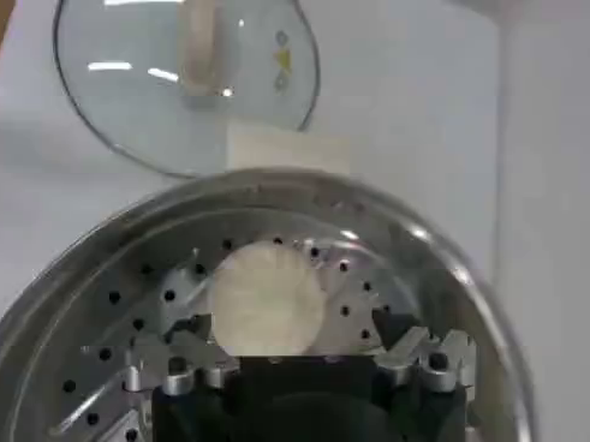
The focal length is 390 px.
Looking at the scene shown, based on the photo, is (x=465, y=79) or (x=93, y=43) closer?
(x=93, y=43)

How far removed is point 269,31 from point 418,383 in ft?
1.358

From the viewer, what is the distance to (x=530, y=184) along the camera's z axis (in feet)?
1.619

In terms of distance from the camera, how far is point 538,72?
1.686 feet

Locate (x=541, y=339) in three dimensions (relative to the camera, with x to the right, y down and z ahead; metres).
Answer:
(0.272, 0.131, 0.441)

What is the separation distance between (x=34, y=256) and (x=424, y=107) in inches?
18.20

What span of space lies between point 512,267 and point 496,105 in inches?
8.52

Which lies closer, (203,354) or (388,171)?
(203,354)

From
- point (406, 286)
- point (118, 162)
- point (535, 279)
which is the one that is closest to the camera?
point (406, 286)

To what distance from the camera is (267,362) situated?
13.0 cm

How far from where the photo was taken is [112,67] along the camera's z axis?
0.391m

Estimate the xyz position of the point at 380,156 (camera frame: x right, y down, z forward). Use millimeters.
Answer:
(99, -75, 466)

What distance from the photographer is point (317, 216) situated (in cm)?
24.0

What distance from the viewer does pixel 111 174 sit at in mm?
374

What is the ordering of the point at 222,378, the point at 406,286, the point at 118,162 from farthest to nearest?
the point at 118,162, the point at 406,286, the point at 222,378

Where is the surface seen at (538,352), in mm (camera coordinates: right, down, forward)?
(269, 145, 439)

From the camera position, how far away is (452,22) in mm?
536

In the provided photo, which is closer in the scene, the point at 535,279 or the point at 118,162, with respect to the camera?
the point at 118,162

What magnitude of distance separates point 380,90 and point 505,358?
35.3 centimetres

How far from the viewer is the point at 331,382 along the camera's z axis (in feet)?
0.400

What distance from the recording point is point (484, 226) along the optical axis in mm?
497

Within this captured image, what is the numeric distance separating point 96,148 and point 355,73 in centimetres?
30.3

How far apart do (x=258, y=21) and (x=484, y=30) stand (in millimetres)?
326
